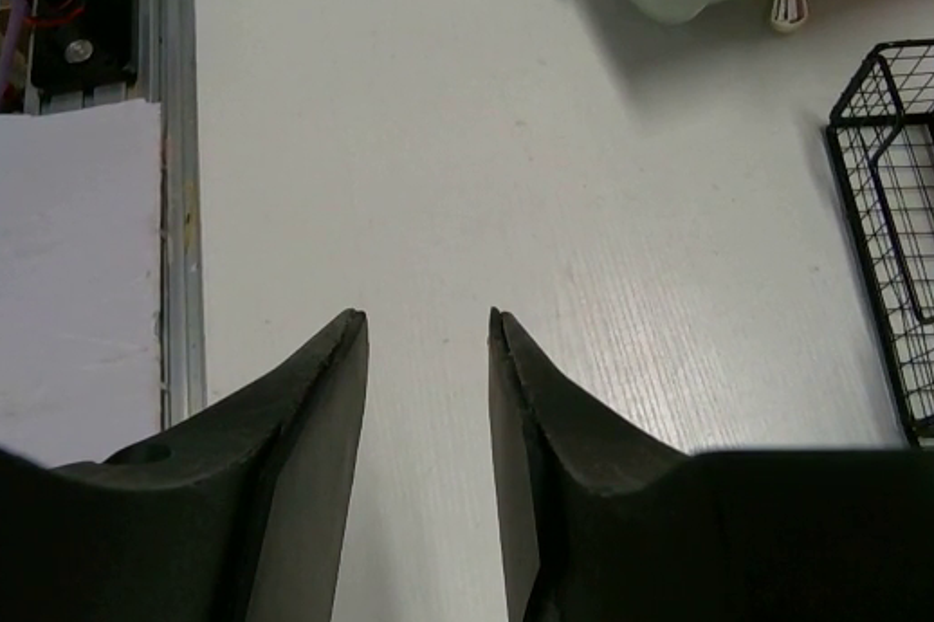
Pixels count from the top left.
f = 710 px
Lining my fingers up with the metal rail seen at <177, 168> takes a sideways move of 172 millimeters to the left.
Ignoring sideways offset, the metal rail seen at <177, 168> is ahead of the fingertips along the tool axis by 238 millimeters.
